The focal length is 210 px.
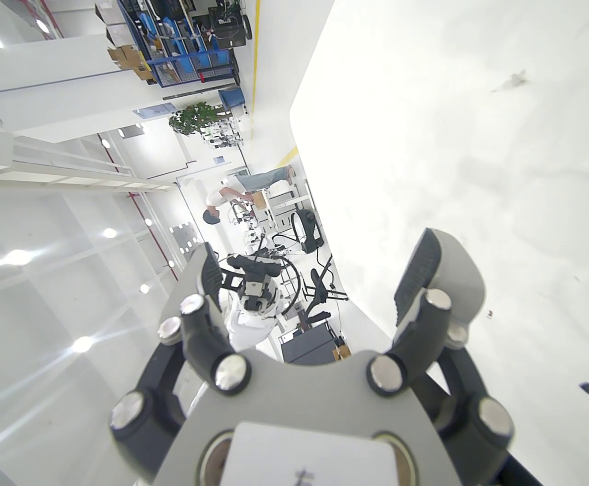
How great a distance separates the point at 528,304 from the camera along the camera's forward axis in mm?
171

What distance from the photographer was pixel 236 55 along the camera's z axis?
159.70 inches

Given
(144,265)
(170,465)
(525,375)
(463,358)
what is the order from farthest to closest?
(144,265) → (525,375) → (463,358) → (170,465)

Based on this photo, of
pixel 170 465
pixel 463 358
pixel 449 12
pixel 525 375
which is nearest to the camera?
pixel 170 465

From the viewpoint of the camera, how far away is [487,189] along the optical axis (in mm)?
170

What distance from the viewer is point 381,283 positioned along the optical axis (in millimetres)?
407

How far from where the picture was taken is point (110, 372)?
12.131ft

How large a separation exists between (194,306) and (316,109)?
43.0cm

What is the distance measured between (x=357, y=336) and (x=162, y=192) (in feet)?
20.563

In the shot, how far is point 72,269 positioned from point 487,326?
5.967m

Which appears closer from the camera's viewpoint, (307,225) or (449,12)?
(449,12)

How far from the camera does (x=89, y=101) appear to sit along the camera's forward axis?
3.674 m

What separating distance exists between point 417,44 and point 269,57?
301.8cm

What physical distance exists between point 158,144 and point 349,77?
695.2cm

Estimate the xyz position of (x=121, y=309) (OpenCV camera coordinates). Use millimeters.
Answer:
(-3977, 1726, 4282)

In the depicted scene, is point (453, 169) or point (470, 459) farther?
point (453, 169)

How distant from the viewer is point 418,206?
0.810ft

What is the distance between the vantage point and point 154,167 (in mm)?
5668

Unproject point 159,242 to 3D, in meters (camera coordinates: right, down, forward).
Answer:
(-4.301, 0.426, 5.772)

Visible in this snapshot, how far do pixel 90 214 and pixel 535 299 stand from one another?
22.020 ft

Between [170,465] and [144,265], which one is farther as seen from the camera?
[144,265]

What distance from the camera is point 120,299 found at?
437.5 centimetres

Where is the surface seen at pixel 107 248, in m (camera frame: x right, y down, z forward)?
(-4.538, 0.467, 4.546)
